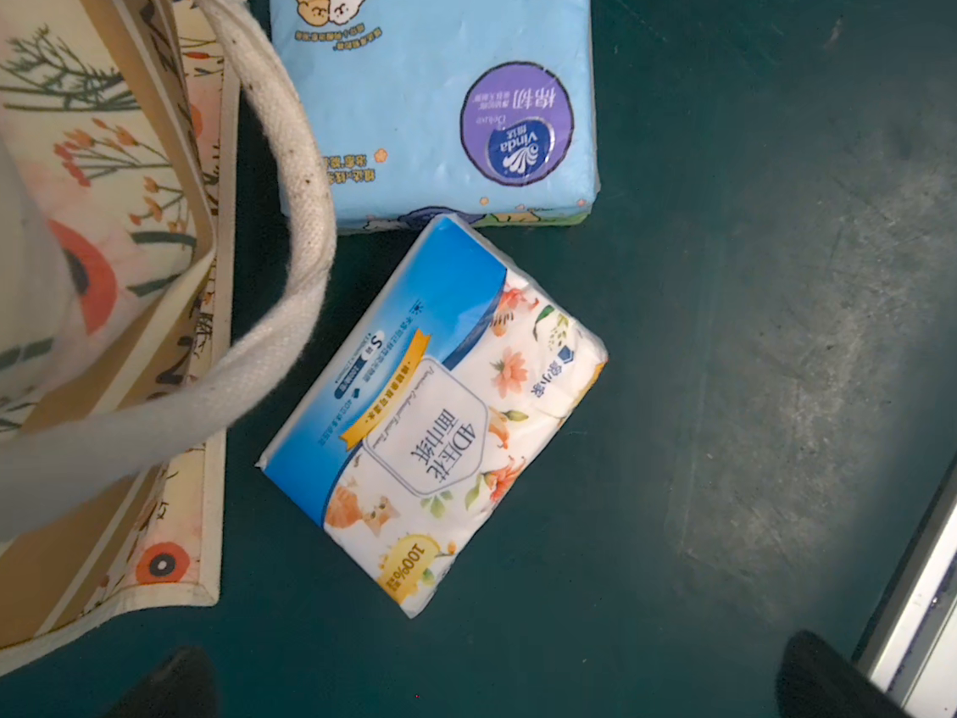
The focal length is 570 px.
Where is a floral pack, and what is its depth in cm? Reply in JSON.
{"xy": [436, 412], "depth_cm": 21.9}
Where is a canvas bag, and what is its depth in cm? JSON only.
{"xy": [110, 236], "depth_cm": 14.4}
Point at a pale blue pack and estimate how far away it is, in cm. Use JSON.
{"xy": [436, 75], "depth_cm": 23.4}
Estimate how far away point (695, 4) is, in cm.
27.5
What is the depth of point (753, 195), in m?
0.273
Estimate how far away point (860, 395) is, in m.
0.267
